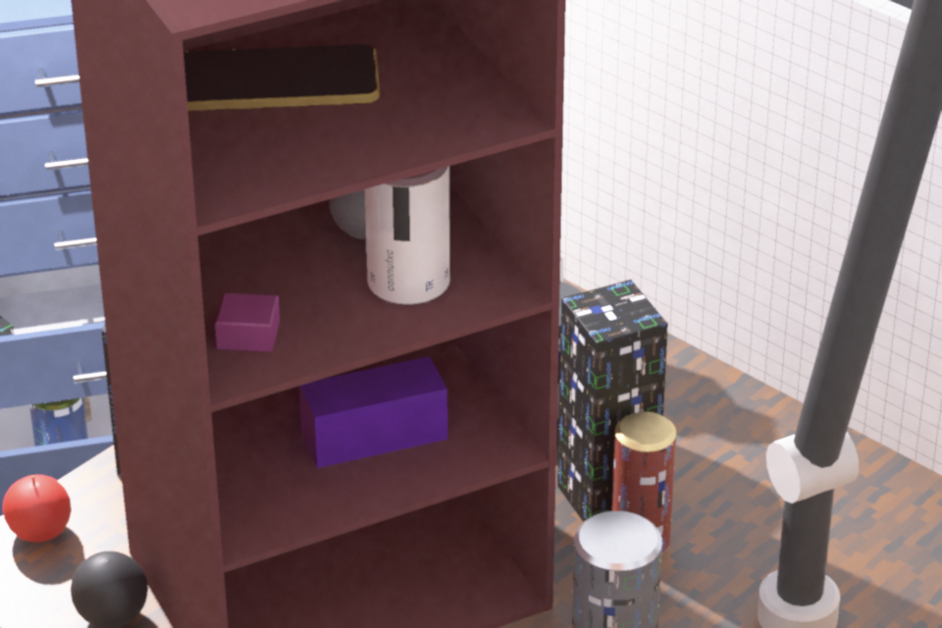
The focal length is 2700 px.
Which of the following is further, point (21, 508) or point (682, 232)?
point (682, 232)

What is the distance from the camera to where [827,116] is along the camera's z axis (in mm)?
2391

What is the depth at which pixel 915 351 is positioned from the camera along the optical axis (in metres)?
2.450

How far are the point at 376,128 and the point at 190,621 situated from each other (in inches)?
19.09

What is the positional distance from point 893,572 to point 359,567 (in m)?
0.474

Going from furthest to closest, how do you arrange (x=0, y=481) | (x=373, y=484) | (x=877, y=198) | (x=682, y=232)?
(x=0, y=481) → (x=682, y=232) → (x=373, y=484) → (x=877, y=198)

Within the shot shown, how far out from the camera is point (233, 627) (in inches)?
91.80

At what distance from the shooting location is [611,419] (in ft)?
7.762

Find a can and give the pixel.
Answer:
[616, 572]

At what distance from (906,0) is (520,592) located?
8.597 feet

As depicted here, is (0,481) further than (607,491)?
Yes

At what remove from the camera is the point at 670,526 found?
2.406 metres

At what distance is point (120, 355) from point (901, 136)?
0.693 metres

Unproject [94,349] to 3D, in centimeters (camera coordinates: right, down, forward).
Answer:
(-50.3, 4.8, 360.3)

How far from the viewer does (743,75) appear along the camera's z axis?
2.440 m

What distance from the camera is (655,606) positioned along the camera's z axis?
229.6 centimetres

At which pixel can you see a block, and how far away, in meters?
(373,411), 2.231 meters

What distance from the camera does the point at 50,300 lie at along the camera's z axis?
3818mm

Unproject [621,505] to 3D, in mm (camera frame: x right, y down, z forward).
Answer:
(133, 169, 2377)
